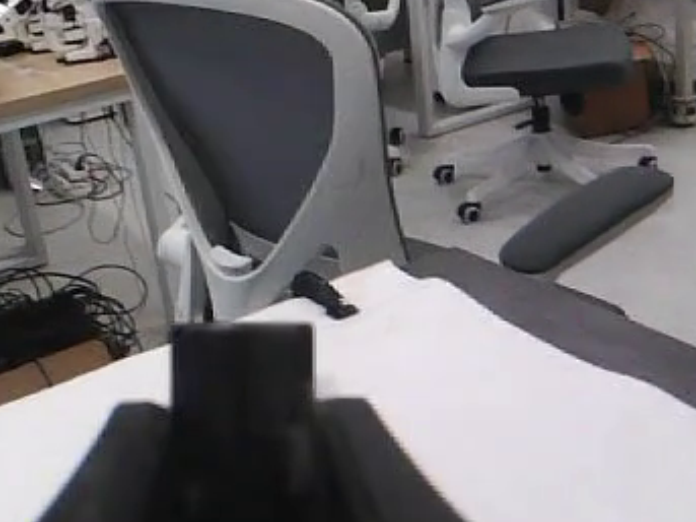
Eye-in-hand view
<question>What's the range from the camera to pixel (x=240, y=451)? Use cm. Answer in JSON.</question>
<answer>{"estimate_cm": 10.9}</answer>
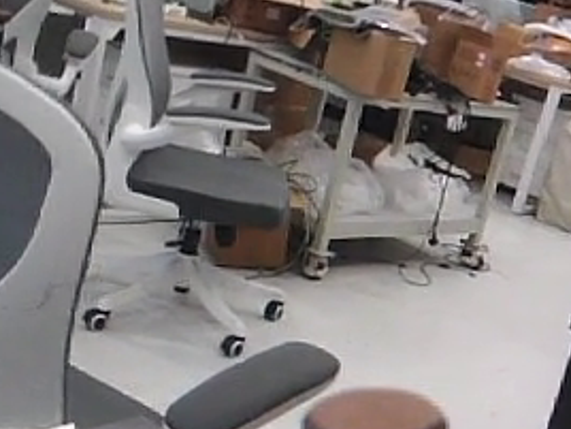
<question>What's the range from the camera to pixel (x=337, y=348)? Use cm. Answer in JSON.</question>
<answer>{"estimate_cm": 301.5}</answer>
